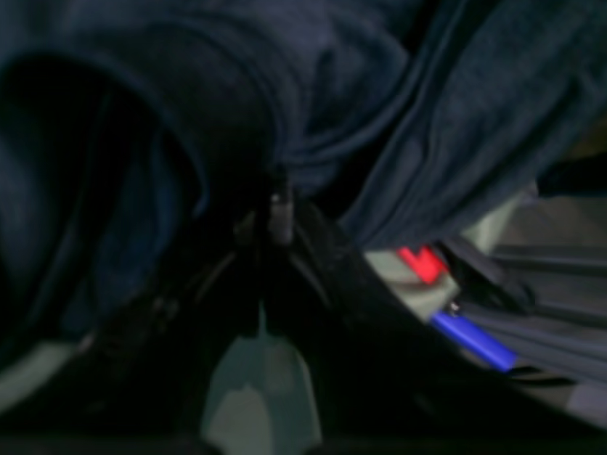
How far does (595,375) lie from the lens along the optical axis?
0.222m

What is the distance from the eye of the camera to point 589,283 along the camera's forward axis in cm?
23.4

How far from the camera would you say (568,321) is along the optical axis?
0.231m

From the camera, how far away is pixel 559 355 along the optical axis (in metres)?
0.232

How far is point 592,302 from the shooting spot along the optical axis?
227mm
